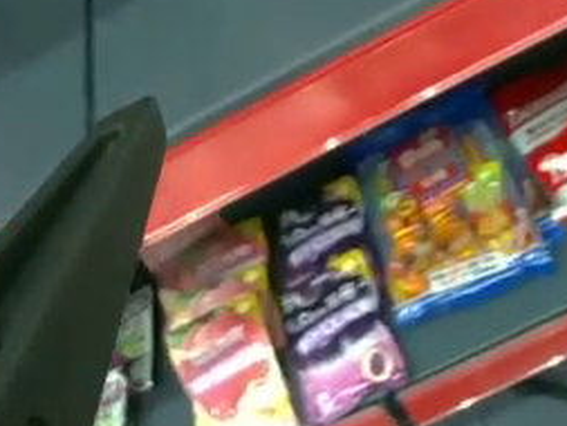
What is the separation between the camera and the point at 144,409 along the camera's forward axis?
85.9 cm

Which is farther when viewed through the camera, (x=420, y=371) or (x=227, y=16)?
(x=420, y=371)

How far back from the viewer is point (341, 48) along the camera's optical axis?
364 millimetres

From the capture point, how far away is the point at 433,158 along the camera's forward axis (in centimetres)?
76.7

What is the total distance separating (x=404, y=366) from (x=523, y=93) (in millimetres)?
319

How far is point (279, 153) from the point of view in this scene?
1.273 ft

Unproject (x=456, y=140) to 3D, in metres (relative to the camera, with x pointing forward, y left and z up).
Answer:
(0.765, -0.184, 0.076)

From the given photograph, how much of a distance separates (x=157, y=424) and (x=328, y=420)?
208 mm

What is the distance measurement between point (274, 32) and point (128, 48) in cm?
11.3

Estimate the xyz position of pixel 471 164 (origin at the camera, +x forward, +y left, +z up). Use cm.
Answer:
(74.3, -19.5, 4.9)

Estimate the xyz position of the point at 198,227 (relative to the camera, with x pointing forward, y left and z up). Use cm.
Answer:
(91.5, 9.6, -1.7)

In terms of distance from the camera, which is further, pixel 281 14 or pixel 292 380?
pixel 292 380

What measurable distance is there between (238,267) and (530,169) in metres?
0.341

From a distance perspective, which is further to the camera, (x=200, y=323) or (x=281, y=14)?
(x=200, y=323)

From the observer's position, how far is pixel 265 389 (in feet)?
2.535

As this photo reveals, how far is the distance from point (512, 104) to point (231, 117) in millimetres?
488

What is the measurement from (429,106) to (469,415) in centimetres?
48.6

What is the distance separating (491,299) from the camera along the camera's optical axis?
697 millimetres

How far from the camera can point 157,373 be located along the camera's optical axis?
0.877 metres

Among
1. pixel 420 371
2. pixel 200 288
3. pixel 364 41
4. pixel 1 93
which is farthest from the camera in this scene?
pixel 200 288

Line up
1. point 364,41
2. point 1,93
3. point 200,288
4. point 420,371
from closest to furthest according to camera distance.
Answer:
point 364,41 → point 1,93 → point 420,371 → point 200,288

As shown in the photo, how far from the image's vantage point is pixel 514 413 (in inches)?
40.03

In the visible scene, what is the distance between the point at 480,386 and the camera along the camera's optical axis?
697mm
